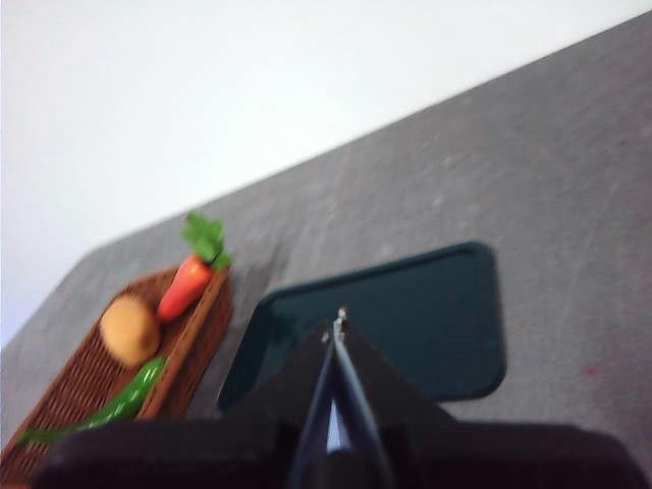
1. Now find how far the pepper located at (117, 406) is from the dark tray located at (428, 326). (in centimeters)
32.3 cm
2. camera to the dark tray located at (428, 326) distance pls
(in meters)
Around 0.389 m.
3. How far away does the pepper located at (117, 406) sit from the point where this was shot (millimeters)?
It's about 467 mm away.
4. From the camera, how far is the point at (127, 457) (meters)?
0.053 m from the camera.
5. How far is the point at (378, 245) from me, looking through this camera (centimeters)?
Roughly 51.8 cm from the viewpoint.
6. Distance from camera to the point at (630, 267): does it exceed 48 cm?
No
